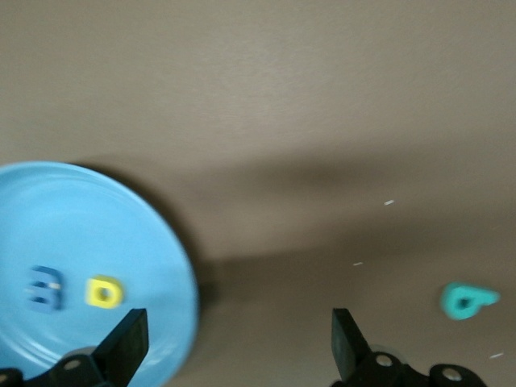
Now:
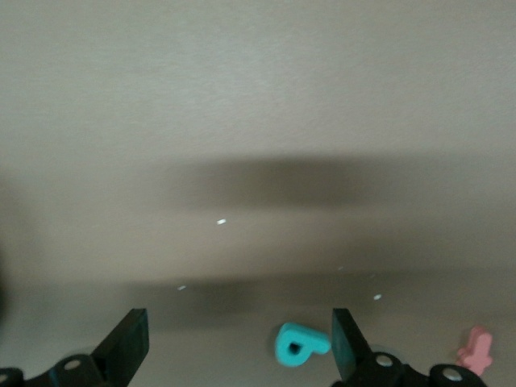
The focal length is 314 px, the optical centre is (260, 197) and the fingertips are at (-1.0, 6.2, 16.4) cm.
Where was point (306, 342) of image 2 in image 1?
[474, 297]
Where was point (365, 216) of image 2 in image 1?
out of view
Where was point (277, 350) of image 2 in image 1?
[446, 307]
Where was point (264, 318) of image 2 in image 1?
[428, 280]
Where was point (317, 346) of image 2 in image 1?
[485, 298]
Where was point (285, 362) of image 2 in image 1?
[457, 316]
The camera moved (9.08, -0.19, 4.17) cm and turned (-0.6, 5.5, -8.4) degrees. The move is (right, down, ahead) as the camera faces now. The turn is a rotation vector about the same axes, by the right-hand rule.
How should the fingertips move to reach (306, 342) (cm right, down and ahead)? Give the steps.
In image 1: (474, 297)
Lens distortion: small
Corrected for the turn = (474, 297) rotated by (0.6, -5.5, 8.4) degrees = (417, 314)
Parallax in x = 417 − 306 = 111 px
Pixels from centre = 417 − 260 = 157 px
Depth = (focal length × move right − pixels from centre × move ahead) ÷ parallax = (314 × 9.08 − 157 × 4.17) ÷ 111 = (2851.12 − 654.69) ÷ 111 = 2196.43 ÷ 111 = 19.8 cm
Right of the camera ≈ 2.9 cm
Down from the camera ≈ 9.3 cm
From the fingertips = (right, down, depth) − fingertips = (2.9, 9.3, 19.8) − (-1.0, 6.2, 16.4) = (3.9, 3.1, 3.4) cm
Between the fingers? no
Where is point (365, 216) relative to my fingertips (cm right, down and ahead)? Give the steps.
In image 1: out of view, so can't triangulate
Depth by eye ≈ 18.4 cm
Right of the camera = (x − centre x) × depth ÷ focal length = (365 − 260) × 18.4 ÷ 314 = 6.2 cm
Down from the camera = (y − centre y) × depth ÷ focal length = (216 − 197) × 18.4 ÷ 314 = 1.1 cm
From the fingertips = (right, down, depth) − fingertips = (6.2, 1.1, 18.4) − (-1.0, 6.2, 16.4) = (7.2, -5.1, 2.0) cm
Between the fingers? no
